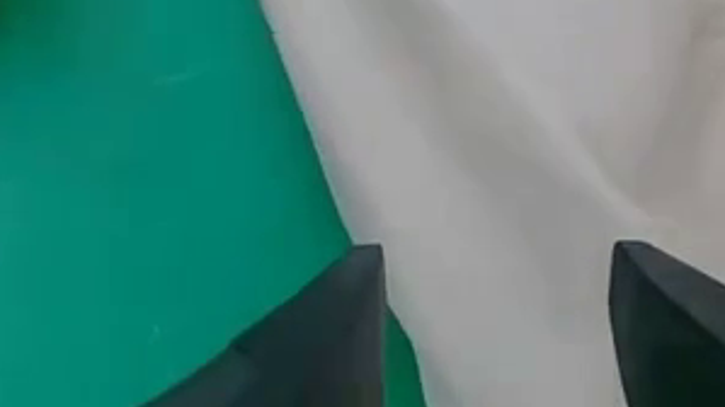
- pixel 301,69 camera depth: 20 centimeters
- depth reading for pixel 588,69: 19 centimeters
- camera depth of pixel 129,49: 22 centimeters
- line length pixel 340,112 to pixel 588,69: 6 centimeters
